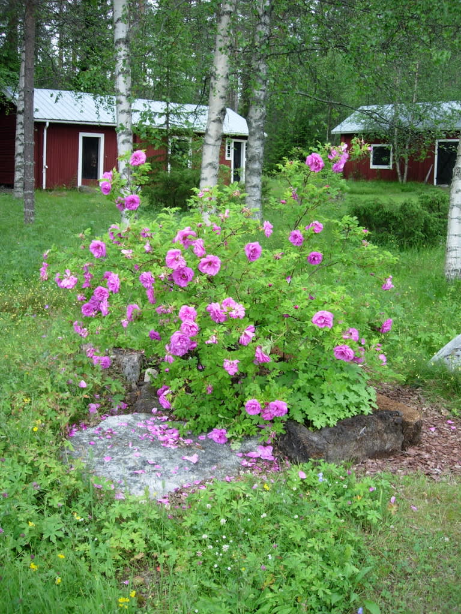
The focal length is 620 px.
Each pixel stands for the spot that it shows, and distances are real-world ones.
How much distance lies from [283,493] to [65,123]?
22563mm

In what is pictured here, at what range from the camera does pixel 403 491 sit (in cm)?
382

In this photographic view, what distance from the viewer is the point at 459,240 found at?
8695mm

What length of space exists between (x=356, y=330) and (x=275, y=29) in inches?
392

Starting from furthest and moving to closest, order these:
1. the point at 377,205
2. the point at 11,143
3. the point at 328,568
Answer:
1. the point at 11,143
2. the point at 377,205
3. the point at 328,568

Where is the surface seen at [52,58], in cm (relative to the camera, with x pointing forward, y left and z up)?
(1727, 497, 695)

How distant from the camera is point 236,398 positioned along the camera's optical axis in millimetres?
4258

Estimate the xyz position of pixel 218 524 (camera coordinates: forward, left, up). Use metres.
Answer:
(3.31, 0.06, -1.17)

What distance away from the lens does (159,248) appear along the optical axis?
13.4ft

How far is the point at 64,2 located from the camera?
13.9 metres

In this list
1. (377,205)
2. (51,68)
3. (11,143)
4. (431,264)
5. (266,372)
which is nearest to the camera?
(266,372)

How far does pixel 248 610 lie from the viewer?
2814mm

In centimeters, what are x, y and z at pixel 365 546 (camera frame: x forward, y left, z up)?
(324, -71, -126)

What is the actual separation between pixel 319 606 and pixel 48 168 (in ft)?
75.4

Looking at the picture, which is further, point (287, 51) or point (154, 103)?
point (154, 103)

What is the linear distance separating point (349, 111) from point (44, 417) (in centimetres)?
2857

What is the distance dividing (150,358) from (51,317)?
213 centimetres

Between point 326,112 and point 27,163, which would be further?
point 326,112

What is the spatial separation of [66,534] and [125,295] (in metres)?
2.06

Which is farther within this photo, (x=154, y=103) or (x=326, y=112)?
(x=326, y=112)

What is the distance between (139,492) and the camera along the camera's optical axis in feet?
11.9

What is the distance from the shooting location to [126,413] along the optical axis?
187 inches

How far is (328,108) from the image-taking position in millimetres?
34594
